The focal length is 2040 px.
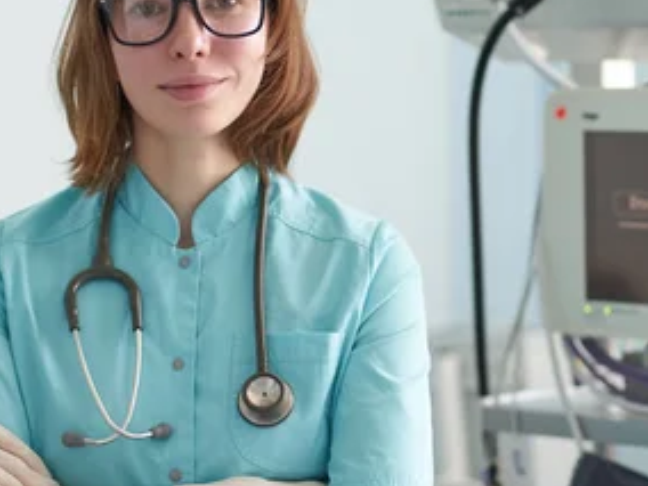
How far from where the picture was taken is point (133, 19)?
1610mm

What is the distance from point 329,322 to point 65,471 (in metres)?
0.24

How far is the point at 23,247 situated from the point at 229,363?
0.65ft

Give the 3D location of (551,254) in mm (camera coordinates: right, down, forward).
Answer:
(250, 13, 2248)

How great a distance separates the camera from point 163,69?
1.59m

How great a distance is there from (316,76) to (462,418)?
1.73m

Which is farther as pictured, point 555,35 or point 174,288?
point 555,35

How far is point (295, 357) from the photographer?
1.62m

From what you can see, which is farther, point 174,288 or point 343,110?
point 343,110

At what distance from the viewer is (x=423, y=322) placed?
1.71 m

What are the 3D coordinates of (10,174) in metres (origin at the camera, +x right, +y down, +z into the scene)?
(-0.46, -0.10, 2.98)

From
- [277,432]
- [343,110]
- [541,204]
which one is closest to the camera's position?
[277,432]

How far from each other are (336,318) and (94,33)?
300 millimetres

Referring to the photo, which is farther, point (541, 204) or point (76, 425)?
point (541, 204)

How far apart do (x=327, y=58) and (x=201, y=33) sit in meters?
1.75

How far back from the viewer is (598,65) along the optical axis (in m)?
2.40

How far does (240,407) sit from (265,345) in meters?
0.05

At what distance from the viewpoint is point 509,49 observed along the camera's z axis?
7.73ft

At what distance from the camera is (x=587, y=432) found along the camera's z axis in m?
2.23

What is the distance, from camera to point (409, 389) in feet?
5.37

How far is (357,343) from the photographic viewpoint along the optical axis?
164 centimetres

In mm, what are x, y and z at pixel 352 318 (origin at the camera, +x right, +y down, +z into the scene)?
(23, 60, 1640)

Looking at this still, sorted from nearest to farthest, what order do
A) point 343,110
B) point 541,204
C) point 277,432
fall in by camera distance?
point 277,432
point 541,204
point 343,110
